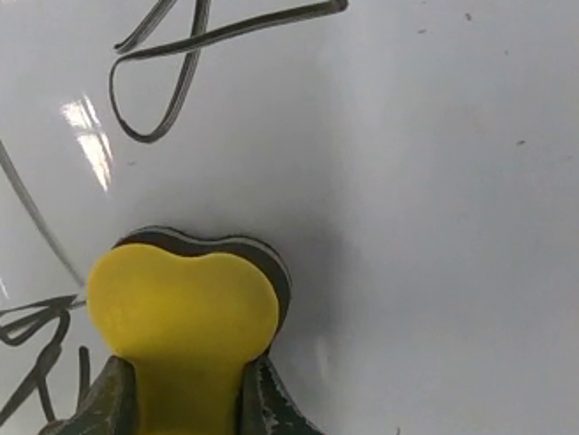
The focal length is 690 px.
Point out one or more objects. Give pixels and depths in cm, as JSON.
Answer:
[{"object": "yellow eraser", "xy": [180, 316], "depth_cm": 12.5}]

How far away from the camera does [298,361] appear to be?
0.159m

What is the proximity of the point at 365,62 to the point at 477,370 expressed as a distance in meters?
0.078

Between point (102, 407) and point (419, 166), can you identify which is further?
point (419, 166)

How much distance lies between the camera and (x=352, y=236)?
149 millimetres

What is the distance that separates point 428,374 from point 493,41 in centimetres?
7.5

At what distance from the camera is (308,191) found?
0.144 meters

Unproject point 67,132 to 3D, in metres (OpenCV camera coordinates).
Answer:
(-0.044, -0.017, 0.134)

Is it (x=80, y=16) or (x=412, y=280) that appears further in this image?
(x=412, y=280)

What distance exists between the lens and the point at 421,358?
16.2 cm

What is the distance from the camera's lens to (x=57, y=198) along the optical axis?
13.8 centimetres

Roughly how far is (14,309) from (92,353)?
20 millimetres

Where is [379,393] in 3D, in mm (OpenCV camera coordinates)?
(21, 42, 165)

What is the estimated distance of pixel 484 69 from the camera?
0.140 metres

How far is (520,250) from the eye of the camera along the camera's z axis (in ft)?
0.509

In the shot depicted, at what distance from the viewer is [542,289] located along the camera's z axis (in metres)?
0.159

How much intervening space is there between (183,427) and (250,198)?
4.8 centimetres
